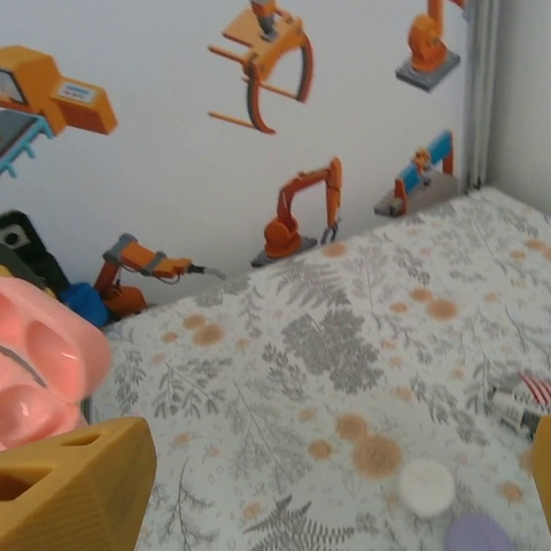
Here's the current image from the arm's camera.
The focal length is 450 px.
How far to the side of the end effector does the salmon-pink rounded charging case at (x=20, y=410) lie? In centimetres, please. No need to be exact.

Left by 9 centimetres.

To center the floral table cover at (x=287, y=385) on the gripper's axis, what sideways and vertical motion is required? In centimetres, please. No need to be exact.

Left by 6 centimetres / down by 27 centimetres.

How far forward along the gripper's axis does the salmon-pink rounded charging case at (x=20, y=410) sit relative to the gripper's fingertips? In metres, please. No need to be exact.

0.03 metres.

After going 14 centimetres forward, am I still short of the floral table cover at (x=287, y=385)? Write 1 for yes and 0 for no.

1

